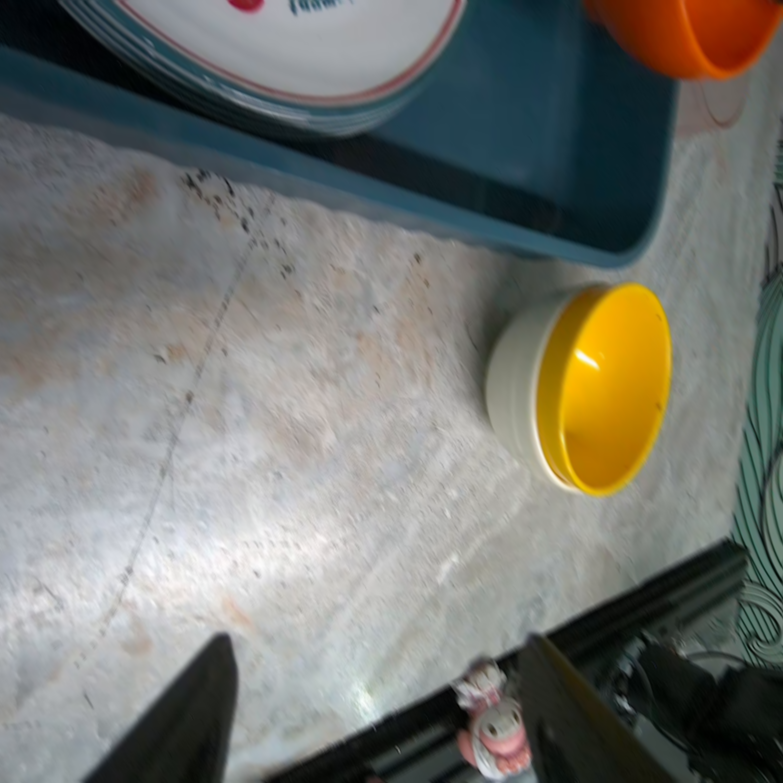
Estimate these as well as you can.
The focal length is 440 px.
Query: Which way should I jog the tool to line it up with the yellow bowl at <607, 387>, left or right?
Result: Right, I think.
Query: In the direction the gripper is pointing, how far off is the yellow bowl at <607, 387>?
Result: It's 203 mm.
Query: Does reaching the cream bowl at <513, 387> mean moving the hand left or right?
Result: Hmm, right.
